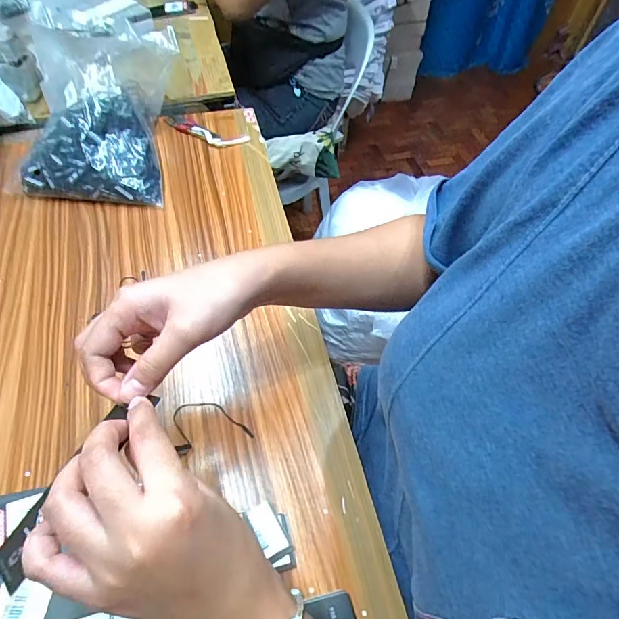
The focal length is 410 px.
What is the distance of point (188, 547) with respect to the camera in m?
0.18

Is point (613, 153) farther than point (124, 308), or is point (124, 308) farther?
point (124, 308)

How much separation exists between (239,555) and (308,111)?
1035mm

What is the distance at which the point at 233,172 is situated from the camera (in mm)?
563

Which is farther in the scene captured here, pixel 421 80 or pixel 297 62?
pixel 421 80

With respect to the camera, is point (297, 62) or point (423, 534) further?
point (297, 62)

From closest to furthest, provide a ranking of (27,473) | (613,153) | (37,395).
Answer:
(613,153), (27,473), (37,395)

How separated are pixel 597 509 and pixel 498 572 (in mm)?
52

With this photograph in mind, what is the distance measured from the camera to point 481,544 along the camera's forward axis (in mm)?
186

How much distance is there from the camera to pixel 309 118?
105.7 centimetres

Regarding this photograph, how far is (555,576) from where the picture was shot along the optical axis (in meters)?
0.16

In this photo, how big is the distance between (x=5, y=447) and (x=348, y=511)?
30.2 cm

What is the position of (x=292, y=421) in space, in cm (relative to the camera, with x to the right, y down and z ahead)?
(-1.6, 10.4, 38.1)

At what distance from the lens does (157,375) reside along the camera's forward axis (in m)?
0.24

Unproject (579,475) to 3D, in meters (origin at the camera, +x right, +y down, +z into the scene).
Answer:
(0.103, 0.064, 0.158)

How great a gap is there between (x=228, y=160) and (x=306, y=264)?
1.135 ft

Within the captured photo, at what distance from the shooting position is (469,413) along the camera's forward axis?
21.2 centimetres

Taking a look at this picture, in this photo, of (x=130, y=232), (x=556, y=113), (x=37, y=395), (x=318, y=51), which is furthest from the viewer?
(x=318, y=51)

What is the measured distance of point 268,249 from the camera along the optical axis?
0.942 feet

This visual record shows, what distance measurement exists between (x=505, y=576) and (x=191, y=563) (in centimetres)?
13.5

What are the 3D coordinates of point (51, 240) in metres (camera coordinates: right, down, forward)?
(-0.304, -0.081, 0.482)

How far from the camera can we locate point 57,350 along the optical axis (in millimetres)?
409

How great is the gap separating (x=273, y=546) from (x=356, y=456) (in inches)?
4.09
